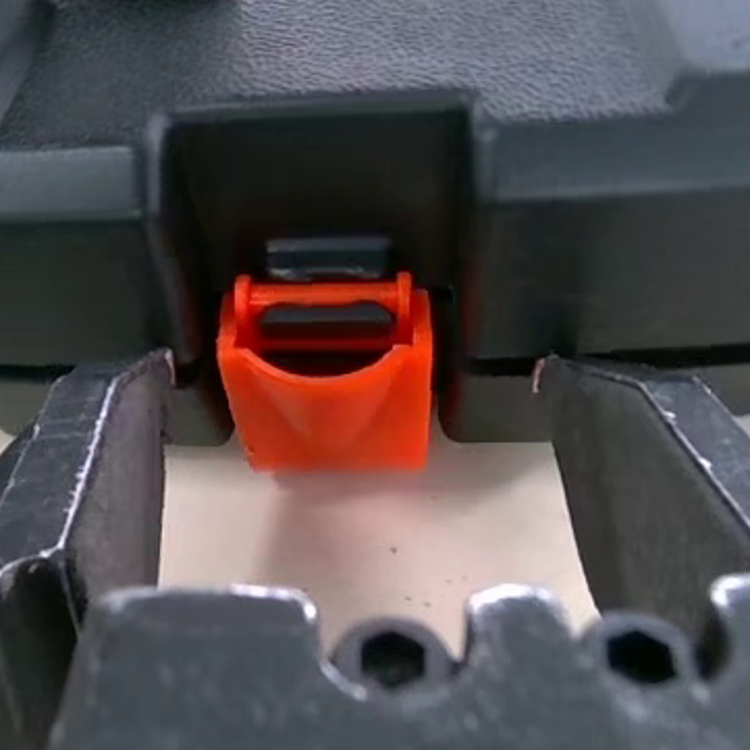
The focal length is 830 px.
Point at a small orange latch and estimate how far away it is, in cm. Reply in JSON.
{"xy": [323, 379], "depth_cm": 9.9}
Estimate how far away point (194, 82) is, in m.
0.099
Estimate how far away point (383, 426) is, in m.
0.108
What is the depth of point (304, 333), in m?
0.104
